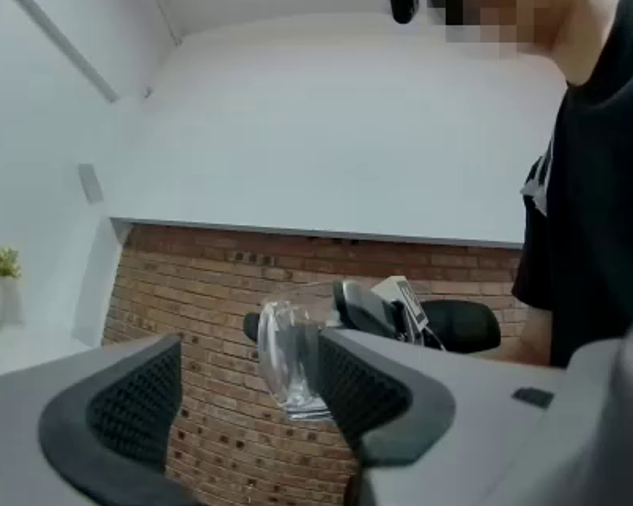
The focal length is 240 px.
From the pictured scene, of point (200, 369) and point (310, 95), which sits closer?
point (200, 369)

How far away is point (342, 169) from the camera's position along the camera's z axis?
97.5 cm

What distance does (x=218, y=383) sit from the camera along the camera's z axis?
2.960ft

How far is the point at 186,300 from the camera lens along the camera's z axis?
3.232 feet

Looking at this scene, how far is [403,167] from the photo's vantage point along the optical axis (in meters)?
0.98

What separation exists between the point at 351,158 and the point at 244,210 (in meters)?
0.51

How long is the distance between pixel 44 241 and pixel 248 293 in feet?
3.39

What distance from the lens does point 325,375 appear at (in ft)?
0.33

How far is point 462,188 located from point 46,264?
6.336 feet

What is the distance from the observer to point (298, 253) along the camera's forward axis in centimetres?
103.7

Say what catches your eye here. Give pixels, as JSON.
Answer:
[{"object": "cup", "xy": [285, 358]}]

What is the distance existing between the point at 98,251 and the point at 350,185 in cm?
127.1

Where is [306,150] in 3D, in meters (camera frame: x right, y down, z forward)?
(-0.032, -0.450, 0.998)

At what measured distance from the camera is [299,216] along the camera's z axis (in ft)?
3.06

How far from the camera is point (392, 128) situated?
1.02 m

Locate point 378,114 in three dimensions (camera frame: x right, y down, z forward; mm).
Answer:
(322, -644, 1042)

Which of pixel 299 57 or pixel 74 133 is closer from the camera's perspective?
pixel 74 133
